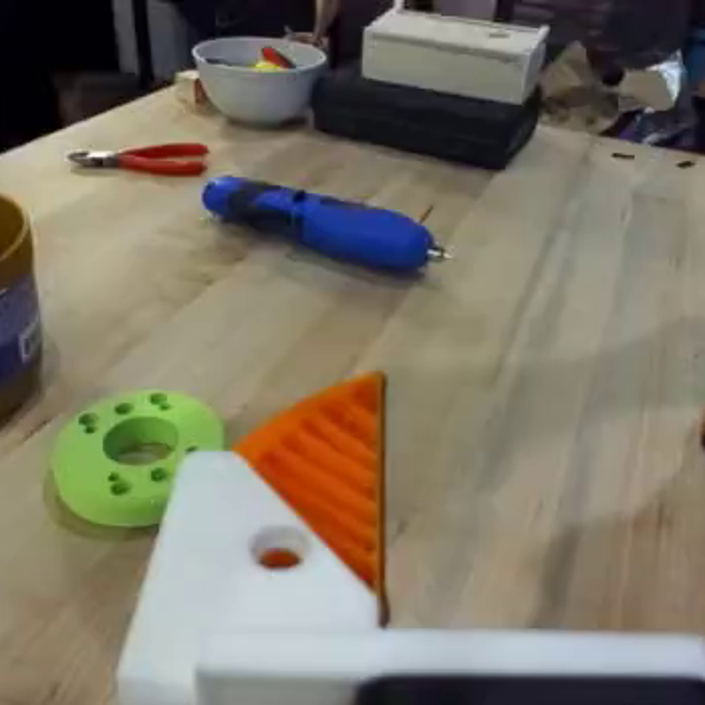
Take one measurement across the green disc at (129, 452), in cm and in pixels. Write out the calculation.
Physical size ~ 8.6 cm
Edges: (77, 515), (180, 394)
Size in the image = sqrt((180 - 77)**2 + (515 - 394)**2) = 159 px
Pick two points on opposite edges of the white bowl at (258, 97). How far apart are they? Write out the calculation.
Physical size ~ 12.4 cm
Edges: (202, 80), (315, 80)
Size in the image = 315 - 202 = 113 px
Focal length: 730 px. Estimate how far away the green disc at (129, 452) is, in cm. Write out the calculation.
Distance from the camera = focal length * physical size / size in the image = 730 * 8.6 / 159 = 39.5 cm
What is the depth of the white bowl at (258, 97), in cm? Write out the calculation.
Distance from the camera = focal length * physical size / size in the image = 730 * 12.4 / 113 = 80.1 cm
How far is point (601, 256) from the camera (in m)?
0.643
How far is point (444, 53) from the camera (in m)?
0.774
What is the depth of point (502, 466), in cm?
41.7
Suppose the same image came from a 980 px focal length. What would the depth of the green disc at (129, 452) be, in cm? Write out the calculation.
Distance from the camera = focal length * physical size / size in the image = 980 * 8.6 / 159 = 53.0 cm
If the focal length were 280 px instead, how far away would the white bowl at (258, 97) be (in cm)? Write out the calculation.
Distance from the camera = focal length * physical size / size in the image = 280 * 12.4 / 113 = 30.7 cm
